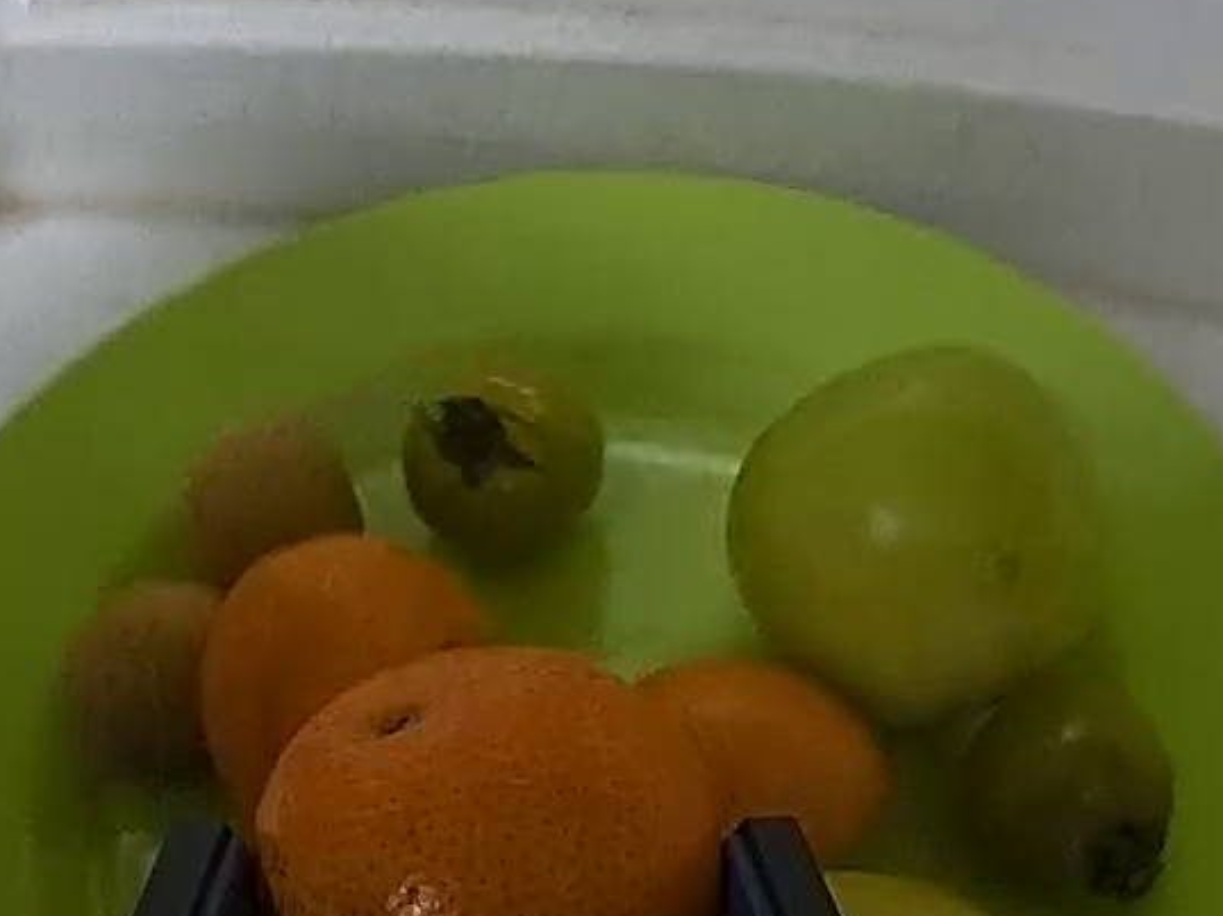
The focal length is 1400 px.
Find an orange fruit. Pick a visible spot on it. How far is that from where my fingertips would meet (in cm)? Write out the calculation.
Where the fingertips would meet: at (492, 863), depth ≈ 12.9 cm
Orange fruit: at (492, 837), depth ≈ 10.6 cm
Forward = object depth − fingertip depth = 10.6 − 12.9 = -2.3 cm
Right of the fingertips ≈ 0.0 cm
Down from the fingertips ≈ -0.9 cm
Straight-line distance = √(forward² + right² + down²) = √((-2.3)² + 0.0² + (-0.9)²) = 2.5 cm
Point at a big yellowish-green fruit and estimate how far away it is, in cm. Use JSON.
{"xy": [910, 519], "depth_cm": 16.2}
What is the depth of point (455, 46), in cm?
24.0
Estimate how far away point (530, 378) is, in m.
0.21
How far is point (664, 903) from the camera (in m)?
0.11
